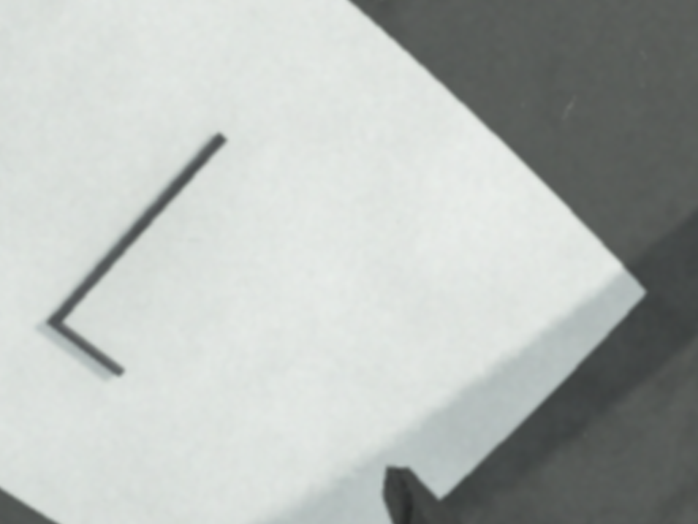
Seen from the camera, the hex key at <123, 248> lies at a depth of 10.7 inches.
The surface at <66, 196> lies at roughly 10.4 inches from the camera.
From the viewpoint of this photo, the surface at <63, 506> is 12.1 inches away.
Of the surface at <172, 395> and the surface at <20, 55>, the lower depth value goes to the surface at <20, 55>.
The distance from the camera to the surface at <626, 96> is 11.4 inches.
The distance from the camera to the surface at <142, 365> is 11.5 inches.
